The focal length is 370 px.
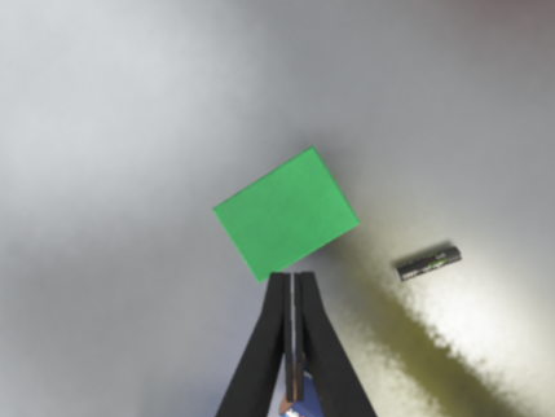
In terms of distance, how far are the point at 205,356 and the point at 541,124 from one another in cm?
29.0

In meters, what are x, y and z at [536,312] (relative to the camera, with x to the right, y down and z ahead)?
(0.182, 0.073, 0.255)

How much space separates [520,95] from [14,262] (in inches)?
15.27

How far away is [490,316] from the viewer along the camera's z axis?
10.20 inches

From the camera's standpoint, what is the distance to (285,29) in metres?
0.250

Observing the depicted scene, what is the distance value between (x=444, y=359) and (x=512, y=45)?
0.222 meters

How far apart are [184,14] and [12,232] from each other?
20.9 centimetres

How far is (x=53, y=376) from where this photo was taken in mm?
300

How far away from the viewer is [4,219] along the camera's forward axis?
0.947ft

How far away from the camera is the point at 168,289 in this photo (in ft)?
0.923

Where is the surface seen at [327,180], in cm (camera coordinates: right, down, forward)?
(2.8, -1.6, 20.4)

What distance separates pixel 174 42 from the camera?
259 mm

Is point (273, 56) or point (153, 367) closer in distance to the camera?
point (273, 56)

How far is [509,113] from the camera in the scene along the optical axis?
0.242 m

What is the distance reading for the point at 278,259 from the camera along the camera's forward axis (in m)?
0.212

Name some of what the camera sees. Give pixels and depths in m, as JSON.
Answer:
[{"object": "block", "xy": [286, 214], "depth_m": 0.209}, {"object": "battery", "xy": [428, 263], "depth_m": 0.249}]
